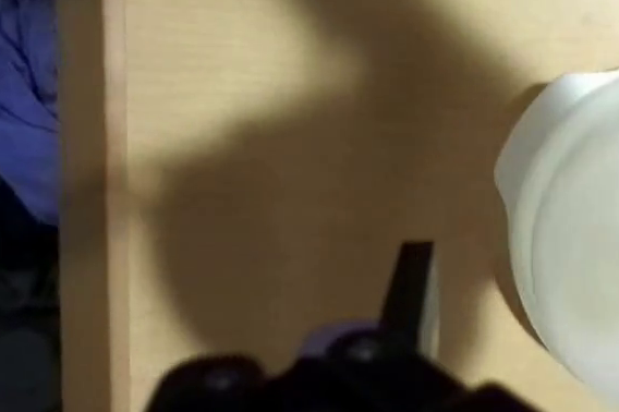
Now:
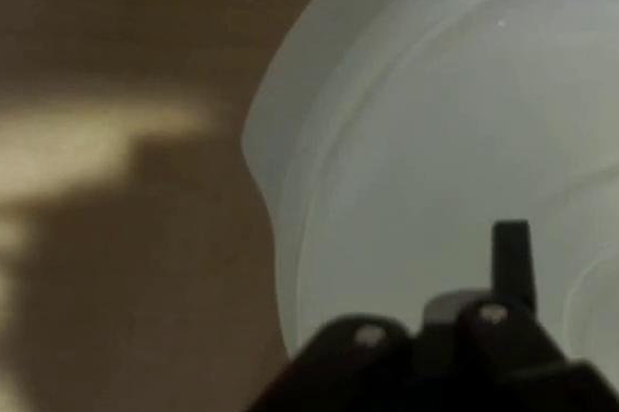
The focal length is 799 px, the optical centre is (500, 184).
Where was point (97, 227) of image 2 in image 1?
[383, 210]
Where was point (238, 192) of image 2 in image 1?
[465, 192]
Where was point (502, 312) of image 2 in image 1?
on the gripper
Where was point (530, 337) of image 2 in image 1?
on the gripper
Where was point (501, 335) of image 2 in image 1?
on the gripper
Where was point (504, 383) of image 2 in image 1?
on the gripper
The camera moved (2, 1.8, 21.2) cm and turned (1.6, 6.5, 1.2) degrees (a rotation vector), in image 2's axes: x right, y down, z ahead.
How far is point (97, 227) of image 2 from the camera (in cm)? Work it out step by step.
Same point in image 1: (383, 210)
Lens distortion: small
Without the rotation = (383, 210) rotated by (-1.6, -6.5, -1.2) degrees = (289, 237)
Disparity in x = 289 - 97 = 192 px
Pixels from centre = 289 - 500 = -211 px
Depth = (focal length · move right - pixels from centre · move ahead) / disparity = (799 · 2 - (-211) · 21.2) / 192 = (1598 - (-4473.2)) / 192 = 6071.2 / 192 = 31.6 cm
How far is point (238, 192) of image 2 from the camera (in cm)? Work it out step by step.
Same point in image 1: (465, 192)
Lens distortion: small
Without the rotation = (465, 192) rotated by (-1.6, -6.5, -1.2) degrees = (374, 216)
Disparity in x = 374 - 238 = 136 px
Pixels from centre = 374 - 500 = -126 px
Depth = (focal length · move right - pixels from centre · move ahead) / disparity = (799 · 2 - (-126) · 21.2) / 136 = (1598 - (-2671.2)) / 136 = 4269.2 / 136 = 31.4 cm
